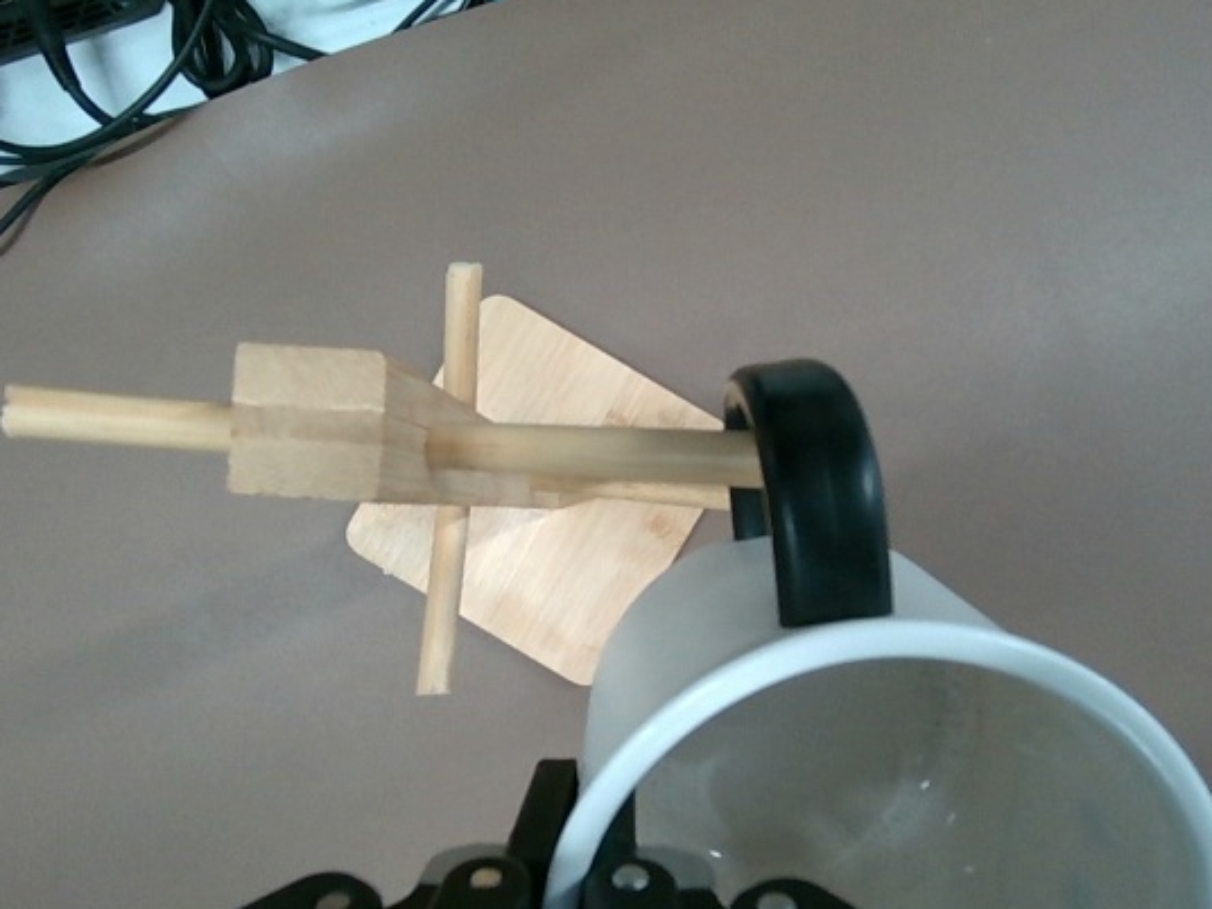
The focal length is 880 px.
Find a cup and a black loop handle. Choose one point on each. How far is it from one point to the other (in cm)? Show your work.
Cup: pixel (812, 715), depth ≈ 20.1 cm
Black loop handle: pixel (821, 500), depth ≈ 12.1 cm
Offset across the image ≈ 5.1 cm
Depth offset = 20.1 - 12.1 = 8.0 cm
Distance = √(offset across the image² + depth offset²) = √(5.1² + 8.0²) = 9.5 cm
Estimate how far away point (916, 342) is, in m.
0.48
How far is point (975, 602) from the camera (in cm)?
48.2
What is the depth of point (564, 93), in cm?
48.7
